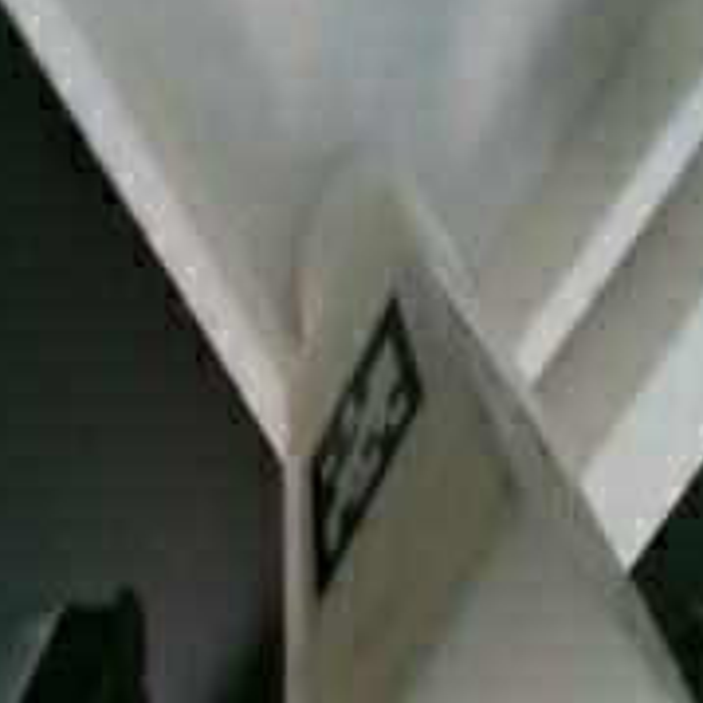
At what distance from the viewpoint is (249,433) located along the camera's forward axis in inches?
6.05

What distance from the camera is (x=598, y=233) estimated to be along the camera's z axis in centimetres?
12.8

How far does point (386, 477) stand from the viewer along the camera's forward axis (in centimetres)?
7.5

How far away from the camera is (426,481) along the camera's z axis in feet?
0.22

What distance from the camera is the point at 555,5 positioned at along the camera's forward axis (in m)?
0.14

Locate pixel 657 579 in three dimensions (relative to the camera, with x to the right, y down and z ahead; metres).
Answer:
(0.090, 0.038, 0.184)

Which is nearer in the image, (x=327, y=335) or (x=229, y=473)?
(x=327, y=335)

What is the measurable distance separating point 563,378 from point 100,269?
0.354 ft

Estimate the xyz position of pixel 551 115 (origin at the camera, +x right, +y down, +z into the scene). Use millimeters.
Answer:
(48, -32, 147)

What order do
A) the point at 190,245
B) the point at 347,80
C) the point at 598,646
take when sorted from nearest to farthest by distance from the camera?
the point at 598,646, the point at 190,245, the point at 347,80

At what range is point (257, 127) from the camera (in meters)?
0.14

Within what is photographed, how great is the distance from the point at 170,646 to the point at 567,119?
12.4 centimetres

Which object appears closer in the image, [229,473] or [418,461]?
[418,461]

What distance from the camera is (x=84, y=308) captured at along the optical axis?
140mm

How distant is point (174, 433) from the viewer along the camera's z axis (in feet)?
0.49

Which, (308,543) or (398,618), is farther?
(308,543)

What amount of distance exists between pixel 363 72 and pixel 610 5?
2.34 inches

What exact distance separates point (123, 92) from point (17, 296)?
46 mm

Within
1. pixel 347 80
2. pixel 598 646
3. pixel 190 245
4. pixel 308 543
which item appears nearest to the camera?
pixel 598 646

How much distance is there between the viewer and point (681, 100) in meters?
0.13

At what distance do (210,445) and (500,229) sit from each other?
77mm

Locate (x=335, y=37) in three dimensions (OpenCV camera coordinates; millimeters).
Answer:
(-3, -39, 135)

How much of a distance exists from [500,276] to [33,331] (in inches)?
4.20
